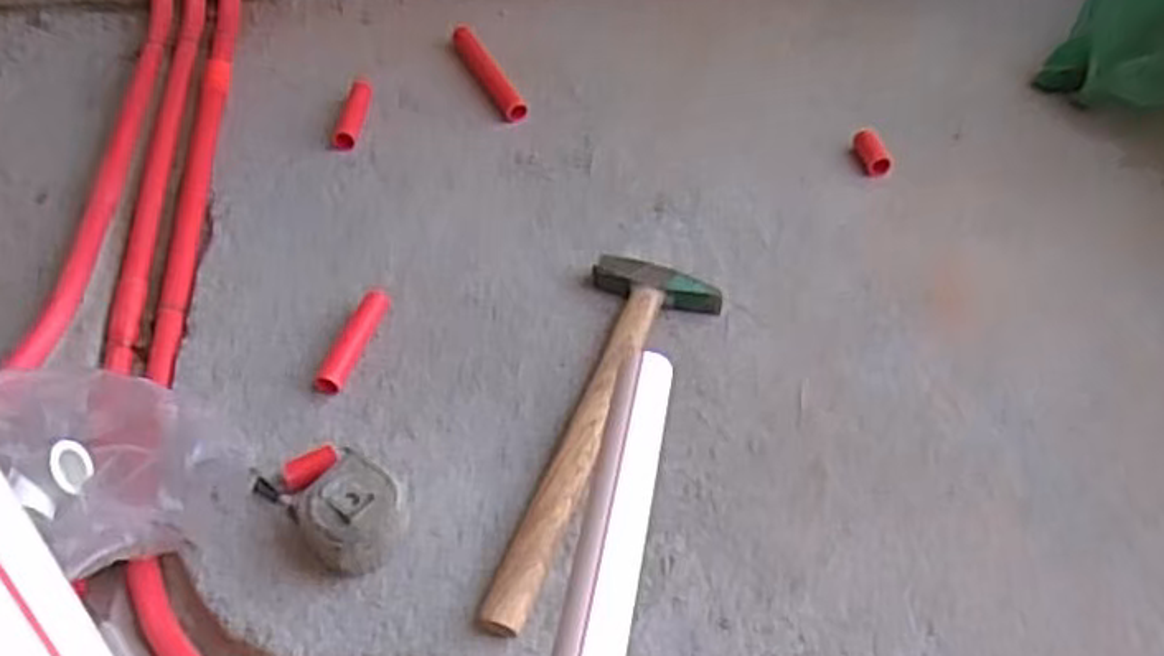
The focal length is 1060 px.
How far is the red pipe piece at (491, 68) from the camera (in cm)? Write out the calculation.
Endpoints: (454, 28), (521, 119)
Actual size ~ 10.4 cm
Size in the image = sqrt((521 - 454)**2 + (119 - 28)**2) = 113 px
Depth = focal length * actual size / size in the image = 1060 * 10.4 / 113 = 97.6 cm
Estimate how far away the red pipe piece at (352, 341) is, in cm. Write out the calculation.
Endpoints: (382, 289), (321, 392)
Actual size ~ 8.9 cm
Size in the image = sqrt((382 - 321)**2 + (392 - 289)**2) = 120 px
Depth = focal length * actual size / size in the image = 1060 * 8.9 / 120 = 78.6 cm
